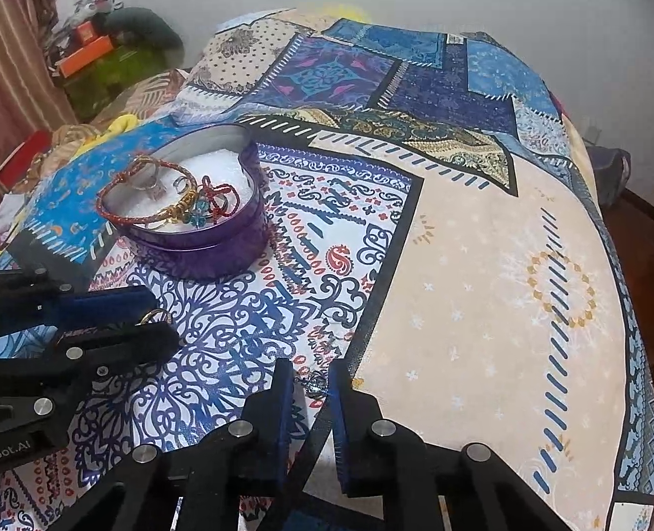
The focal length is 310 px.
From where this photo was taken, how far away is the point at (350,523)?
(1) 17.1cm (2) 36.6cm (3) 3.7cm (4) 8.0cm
4
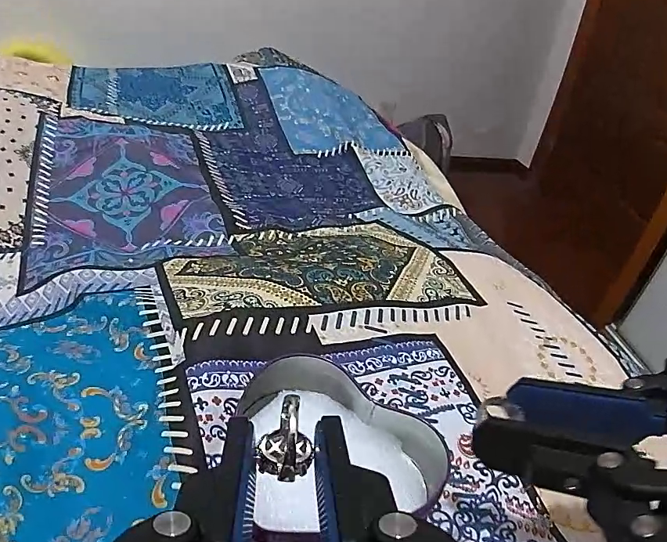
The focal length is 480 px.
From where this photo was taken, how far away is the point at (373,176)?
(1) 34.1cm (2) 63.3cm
2
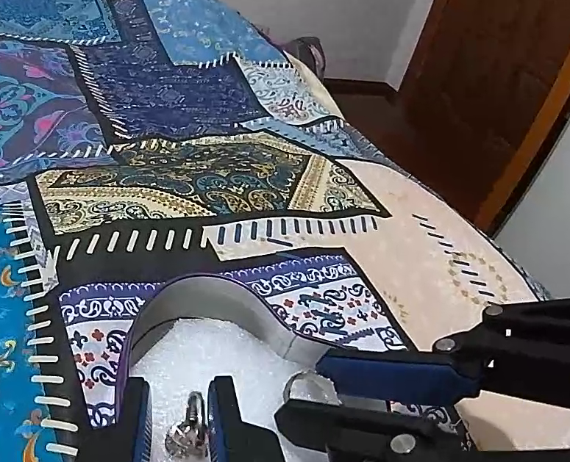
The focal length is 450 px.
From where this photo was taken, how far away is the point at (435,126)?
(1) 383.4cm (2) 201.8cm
2
